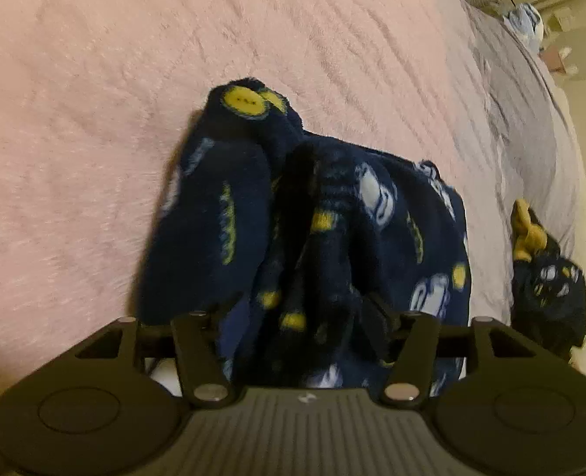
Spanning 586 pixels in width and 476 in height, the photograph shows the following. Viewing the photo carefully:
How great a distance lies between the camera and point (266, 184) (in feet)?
0.680

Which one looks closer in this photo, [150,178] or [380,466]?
[380,466]

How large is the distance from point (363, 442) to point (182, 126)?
0.242 metres

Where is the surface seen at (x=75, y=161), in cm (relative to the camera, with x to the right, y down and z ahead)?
(-14.5, -4.9, 17.7)

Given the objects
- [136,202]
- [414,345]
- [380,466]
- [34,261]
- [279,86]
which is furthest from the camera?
[279,86]

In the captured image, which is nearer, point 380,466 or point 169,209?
point 380,466

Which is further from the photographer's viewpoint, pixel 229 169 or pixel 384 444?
pixel 229 169

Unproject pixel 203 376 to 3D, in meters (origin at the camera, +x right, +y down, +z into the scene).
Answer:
(-0.021, 0.032, 0.069)

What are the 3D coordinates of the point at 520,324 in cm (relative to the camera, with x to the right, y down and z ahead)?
(52.6, 21.0, 60.8)

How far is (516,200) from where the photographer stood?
28.80 inches

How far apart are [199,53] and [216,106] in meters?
0.093

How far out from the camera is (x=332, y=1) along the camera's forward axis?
38.4 centimetres

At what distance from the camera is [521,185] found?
757mm

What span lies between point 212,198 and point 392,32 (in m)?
0.491

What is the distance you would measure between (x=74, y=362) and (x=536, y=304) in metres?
0.815

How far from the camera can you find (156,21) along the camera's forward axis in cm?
22.4

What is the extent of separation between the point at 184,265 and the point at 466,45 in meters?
0.972

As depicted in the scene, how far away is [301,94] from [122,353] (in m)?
0.315

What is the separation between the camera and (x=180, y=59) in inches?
9.33

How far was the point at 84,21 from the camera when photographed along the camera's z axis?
7.13 inches

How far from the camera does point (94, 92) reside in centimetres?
18.8

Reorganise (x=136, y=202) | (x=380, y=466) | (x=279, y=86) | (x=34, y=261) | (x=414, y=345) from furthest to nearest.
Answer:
(x=279, y=86) → (x=136, y=202) → (x=34, y=261) → (x=414, y=345) → (x=380, y=466)

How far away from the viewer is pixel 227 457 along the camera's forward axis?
0.045 meters
